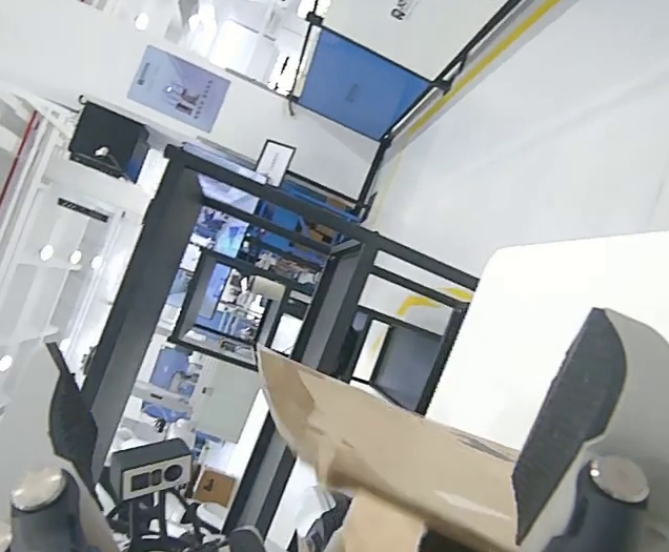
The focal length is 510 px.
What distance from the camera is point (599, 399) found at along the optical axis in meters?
0.081

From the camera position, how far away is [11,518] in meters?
0.074

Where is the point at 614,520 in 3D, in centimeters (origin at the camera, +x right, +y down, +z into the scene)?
(3.8, 3.4, 6.8)

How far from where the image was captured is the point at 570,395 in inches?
3.43

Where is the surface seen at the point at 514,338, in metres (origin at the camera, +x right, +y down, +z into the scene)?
(0.209, 0.077, 0.589)

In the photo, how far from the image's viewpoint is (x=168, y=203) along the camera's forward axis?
2.478ft

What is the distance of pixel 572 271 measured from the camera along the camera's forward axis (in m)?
0.523

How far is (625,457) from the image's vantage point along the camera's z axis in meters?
0.074

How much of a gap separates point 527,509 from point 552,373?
0.454m

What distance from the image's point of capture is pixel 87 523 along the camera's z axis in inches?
2.95

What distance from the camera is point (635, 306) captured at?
41.8 centimetres

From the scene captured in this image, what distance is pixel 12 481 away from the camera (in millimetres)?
82

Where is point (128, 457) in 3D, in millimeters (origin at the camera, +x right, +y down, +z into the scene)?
(-173, 155, 423)
